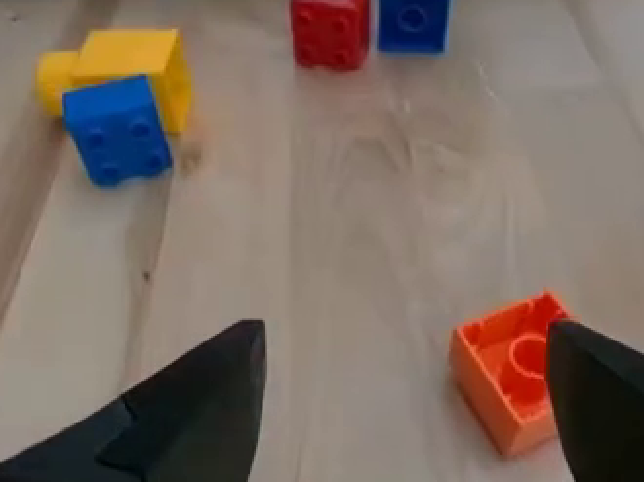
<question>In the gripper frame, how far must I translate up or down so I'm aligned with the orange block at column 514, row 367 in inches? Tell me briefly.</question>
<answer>Estimate: 1.4 inches down.</answer>
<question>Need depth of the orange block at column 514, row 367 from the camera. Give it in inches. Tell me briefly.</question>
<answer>Estimated at 6.5 inches.</answer>
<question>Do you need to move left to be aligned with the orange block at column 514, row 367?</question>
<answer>no</answer>
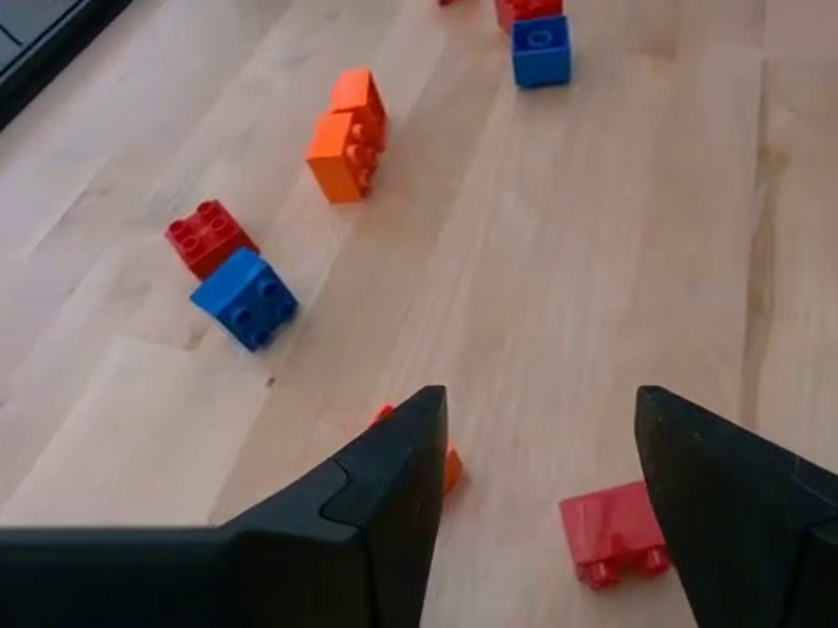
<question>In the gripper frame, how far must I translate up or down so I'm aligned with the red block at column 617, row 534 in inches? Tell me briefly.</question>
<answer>Estimate: 2.3 inches down.</answer>
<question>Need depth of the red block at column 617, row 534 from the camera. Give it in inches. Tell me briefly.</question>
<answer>Estimated at 6.4 inches.</answer>
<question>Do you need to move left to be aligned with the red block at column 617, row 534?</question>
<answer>no</answer>
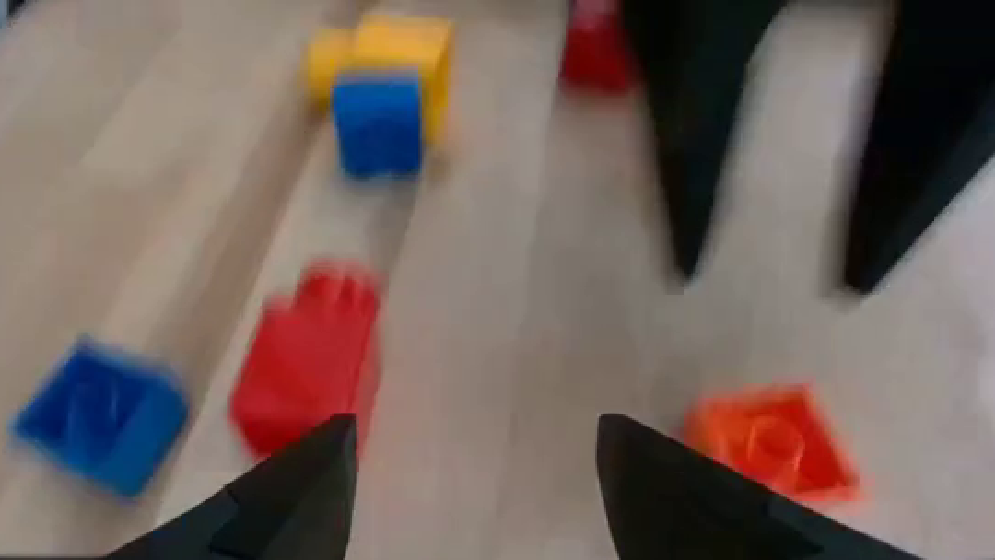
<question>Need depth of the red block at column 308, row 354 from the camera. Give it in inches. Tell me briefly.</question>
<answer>Estimated at 6.1 inches.</answer>
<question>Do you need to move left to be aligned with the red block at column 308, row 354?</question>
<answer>yes</answer>
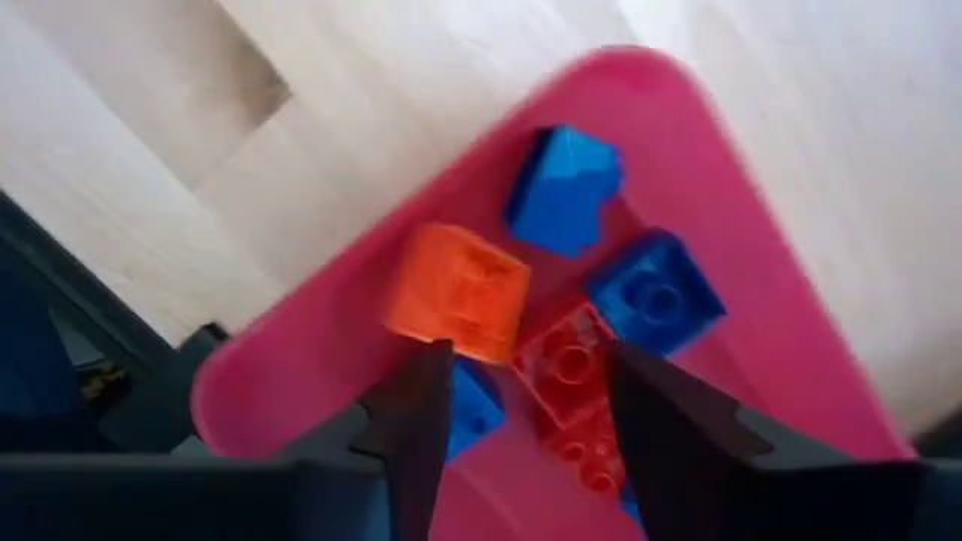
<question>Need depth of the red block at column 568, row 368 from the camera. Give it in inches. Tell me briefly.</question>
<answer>Estimated at 6.3 inches.</answer>
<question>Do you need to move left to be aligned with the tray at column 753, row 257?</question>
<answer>no</answer>
